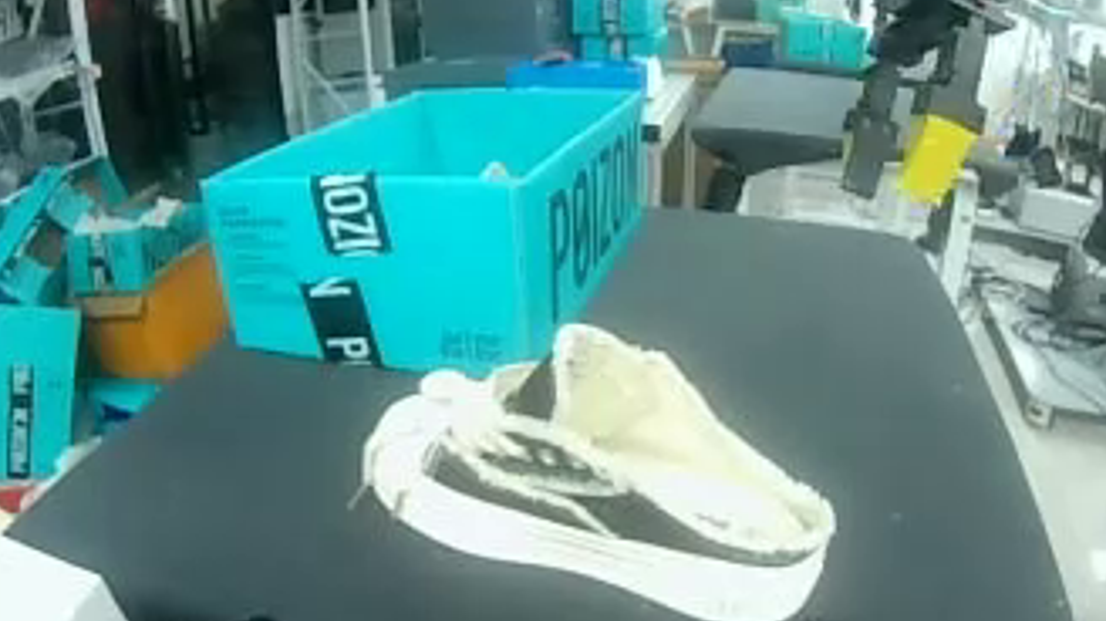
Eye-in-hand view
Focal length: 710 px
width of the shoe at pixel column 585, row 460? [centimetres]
11.8 cm
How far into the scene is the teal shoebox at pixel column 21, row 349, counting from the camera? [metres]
1.185 m
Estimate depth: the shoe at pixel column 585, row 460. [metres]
0.306 m
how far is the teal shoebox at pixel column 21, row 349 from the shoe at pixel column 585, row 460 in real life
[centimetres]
137.7 cm
